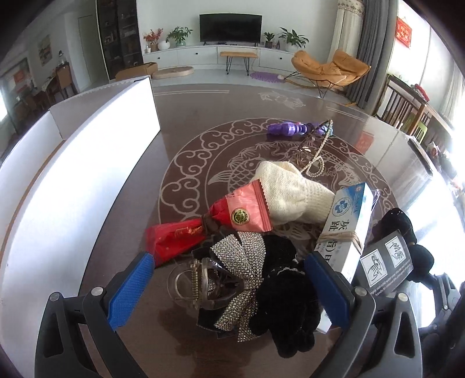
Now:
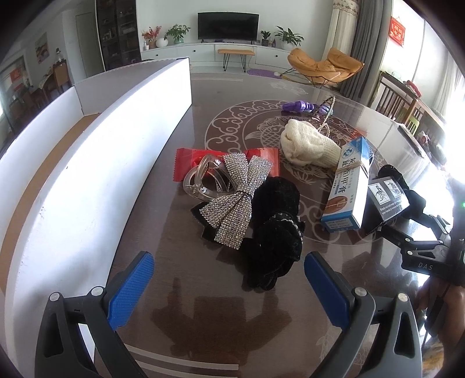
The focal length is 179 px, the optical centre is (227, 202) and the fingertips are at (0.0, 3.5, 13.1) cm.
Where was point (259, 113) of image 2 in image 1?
[237, 140]
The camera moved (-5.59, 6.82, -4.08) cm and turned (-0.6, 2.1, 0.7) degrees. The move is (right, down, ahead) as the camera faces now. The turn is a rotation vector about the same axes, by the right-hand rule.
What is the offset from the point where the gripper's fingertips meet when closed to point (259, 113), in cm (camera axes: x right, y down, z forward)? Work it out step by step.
Same point in image 1: (237, 140)
Lens distortion: too large to triangulate
Depth by eye: about 29.6 cm
Right of the camera: about 5.9 cm
Down from the camera: about -16.3 cm
Offset = (right, down, depth) - fingertips = (5.9, -16.3, 29.6) - (0.0, 3.5, 13.1) = (5.9, -19.8, 16.5) cm
Between the fingers? no
